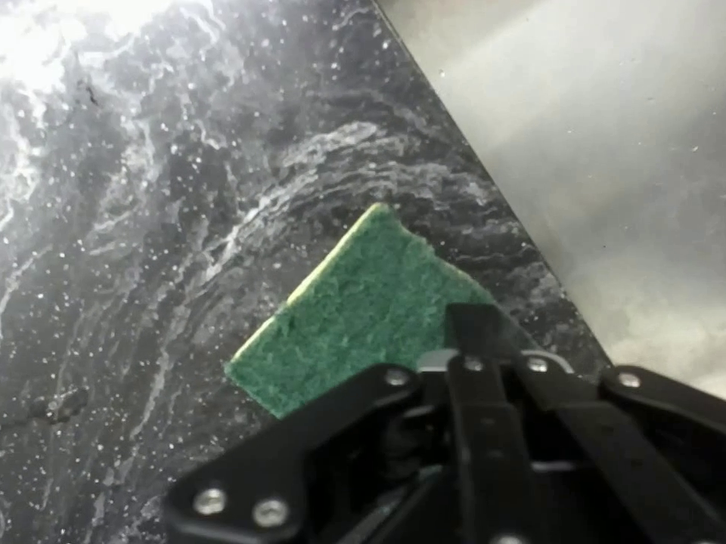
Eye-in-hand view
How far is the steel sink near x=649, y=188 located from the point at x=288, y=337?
approx. 0.256m
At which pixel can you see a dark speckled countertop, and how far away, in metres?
x=82, y=302, 0.181m
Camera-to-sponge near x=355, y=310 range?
approx. 0.172m
